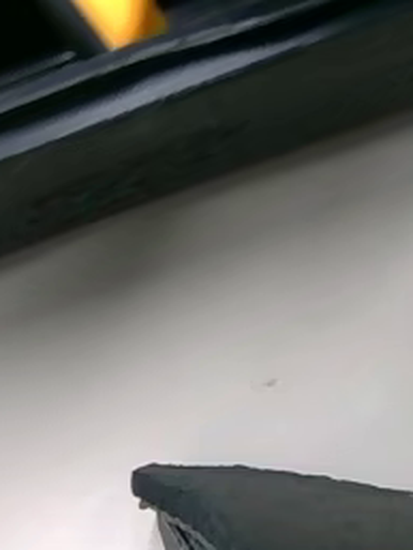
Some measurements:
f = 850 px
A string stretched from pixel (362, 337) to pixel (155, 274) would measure 3 cm.
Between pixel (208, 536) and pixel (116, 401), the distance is 3 cm.
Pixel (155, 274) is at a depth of 12 cm.
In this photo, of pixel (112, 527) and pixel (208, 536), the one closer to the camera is pixel (208, 536).
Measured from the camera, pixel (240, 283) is 11 cm away.
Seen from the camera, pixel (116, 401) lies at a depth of 11 cm.
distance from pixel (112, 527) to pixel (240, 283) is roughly 4 cm
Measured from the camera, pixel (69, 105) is 9 cm away.
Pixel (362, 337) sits 11 cm from the camera.
